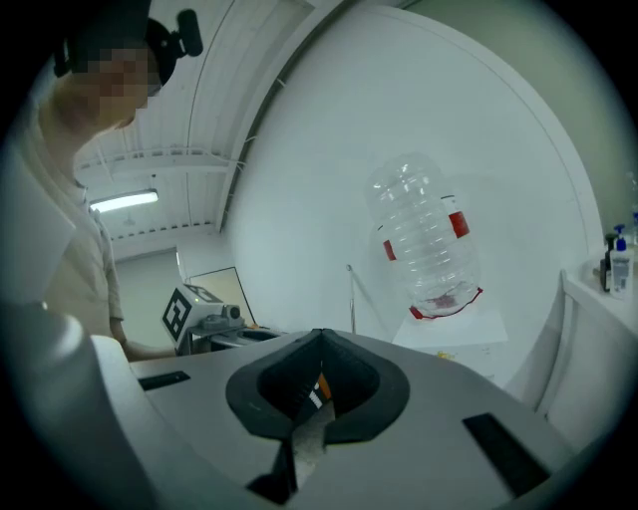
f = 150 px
What depth would a depth sensor at the camera report for the surface at x=340, y=276?
a. 33.7 inches
b. 21.8 inches
c. 52.2 inches

a

What is the distance between the surface at x=370, y=140 and the surface at x=435, y=347, measured point to point?
a. 32.0 inches
b. 15.5 inches
c. 7.5 inches

a

Are the camera and the surface at x=370, y=140 separated by more than 18 inches?
a. Yes
b. No

a

Let me check the distance from the surface at x=245, y=255 to the surface at x=323, y=243.
a. 30.2 inches
b. 137.5 inches
c. 293.3 inches
d. 64.5 inches

d

Which of the surface at x=245, y=255 and the surface at x=323, y=243 is at the front, depth-wise?
a. the surface at x=323, y=243
b. the surface at x=245, y=255

a

What's the camera's distance to the surface at x=280, y=135?
a. 40.4 inches
b. 74.0 inches
c. 135.7 inches
d. 248.9 inches

a

Taking depth into account, what's the distance between the surface at x=242, y=363 and the surface at x=340, y=276?
a. 31.9 inches
b. 16.5 inches
c. 8.5 inches
d. 4.4 inches

a

